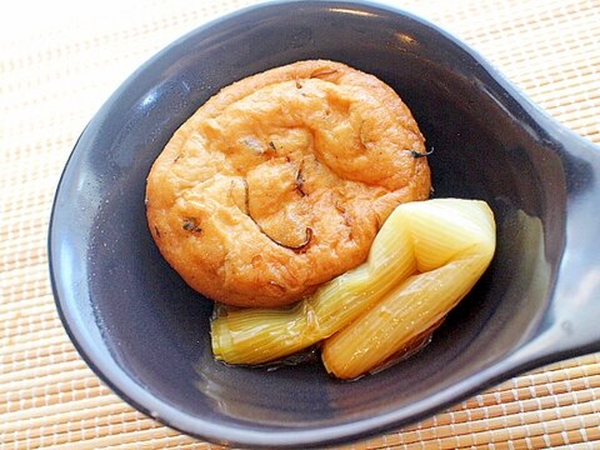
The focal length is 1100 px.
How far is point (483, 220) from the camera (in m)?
0.286
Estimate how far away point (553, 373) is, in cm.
30.3
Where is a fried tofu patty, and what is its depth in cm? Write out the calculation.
Location: (284, 183)
Opposite edges: (161, 253), (406, 108)
Span in the image = sqrt((406 - 161)^2 + (253 - 108)^2) = 285 px
Actual span: about 7.8 cm
Depth = focal length * actual span / span in the image = 1100 * 7.8 / 285 = 30.1 cm
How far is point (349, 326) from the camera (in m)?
0.287
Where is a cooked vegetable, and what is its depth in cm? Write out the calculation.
Location: (374, 294)
Opposite edges: (226, 361), (494, 229)
Span in the image = sqrt((494 - 226)^2 + (361 - 229)^2) = 299 px
Actual span: about 7.7 cm
Depth = focal length * actual span / span in the image = 1100 * 7.7 / 299 = 28.3 cm
